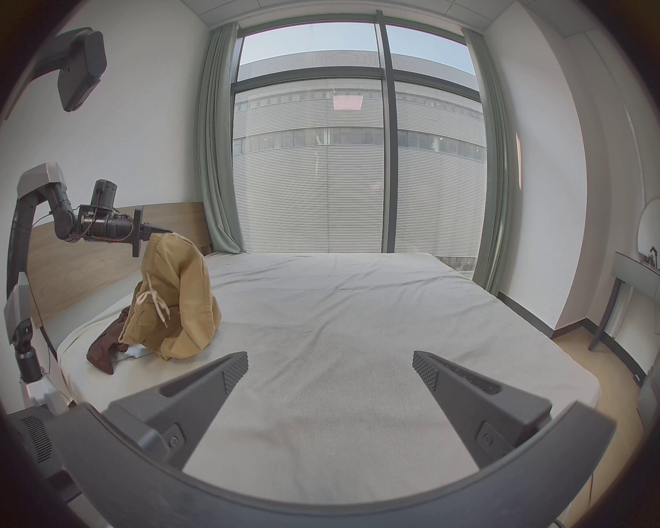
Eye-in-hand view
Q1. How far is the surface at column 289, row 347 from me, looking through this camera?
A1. 0.461 metres

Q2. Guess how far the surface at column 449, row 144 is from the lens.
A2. 1.178 metres

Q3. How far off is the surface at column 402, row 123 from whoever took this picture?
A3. 1.167 metres

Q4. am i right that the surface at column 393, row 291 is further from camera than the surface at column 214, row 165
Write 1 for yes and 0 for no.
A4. 0

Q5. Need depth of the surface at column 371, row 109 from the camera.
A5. 1.226 metres

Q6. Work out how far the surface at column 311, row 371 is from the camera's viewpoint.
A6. 0.384 metres

